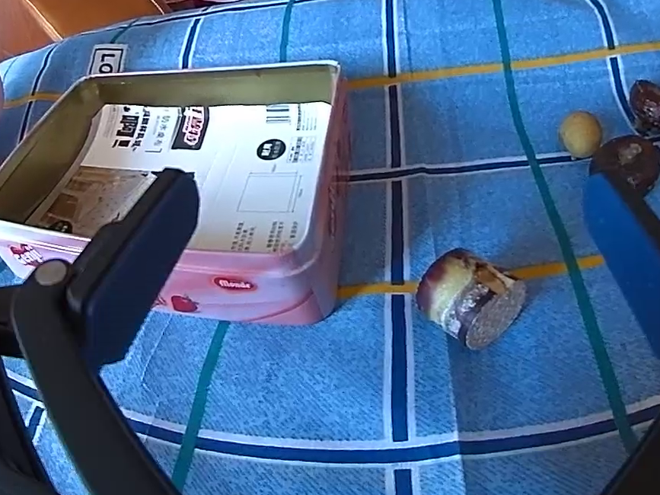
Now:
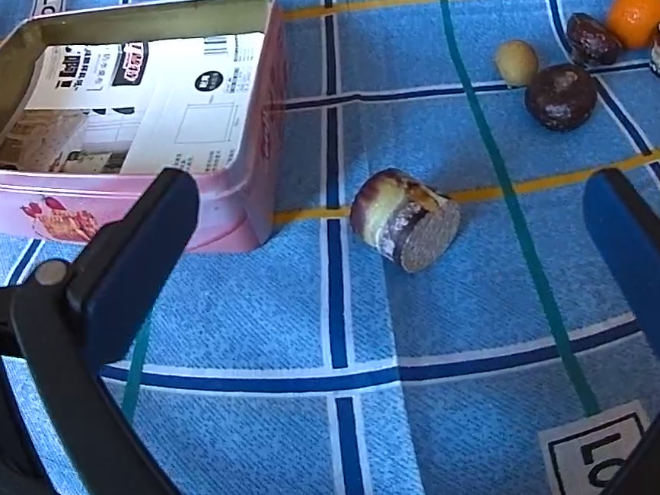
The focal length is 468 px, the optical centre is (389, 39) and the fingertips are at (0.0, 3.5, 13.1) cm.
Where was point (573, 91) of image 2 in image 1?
[638, 164]
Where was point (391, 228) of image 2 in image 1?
[458, 309]
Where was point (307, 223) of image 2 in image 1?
[372, 298]
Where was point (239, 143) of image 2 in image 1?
[307, 220]
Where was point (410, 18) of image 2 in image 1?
[475, 88]
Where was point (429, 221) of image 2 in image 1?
[496, 302]
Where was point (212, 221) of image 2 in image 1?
[277, 297]
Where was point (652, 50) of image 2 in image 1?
out of view
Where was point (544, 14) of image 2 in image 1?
[607, 81]
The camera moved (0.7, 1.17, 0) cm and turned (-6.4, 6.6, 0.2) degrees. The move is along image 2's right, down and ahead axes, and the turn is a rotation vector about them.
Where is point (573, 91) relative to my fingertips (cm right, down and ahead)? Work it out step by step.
In image 1: (638, 164)
Lens distortion: too large to triangulate
Depth ≈ 22.6 cm
Right of the camera ≈ 9.5 cm
Down from the camera ≈ 2.7 cm
From the fingertips = (right, down, depth) - fingertips = (9.5, 2.7, 22.6) - (0.0, 3.5, 13.1) = (9.5, -0.8, 9.5) cm
Is that point where the fingertips would close? no
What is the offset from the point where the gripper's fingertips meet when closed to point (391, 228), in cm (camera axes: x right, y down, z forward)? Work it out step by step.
In image 1: (458, 309)
Lens distortion: too large to triangulate
Depth ≈ 15.9 cm
Right of the camera ≈ 0.1 cm
Down from the camera ≈ 6.8 cm
From the fingertips = (right, down, depth) - fingertips = (0.1, 6.8, 15.9) - (0.0, 3.5, 13.1) = (0.1, 3.3, 2.8) cm
Is that point where the fingertips would close? no
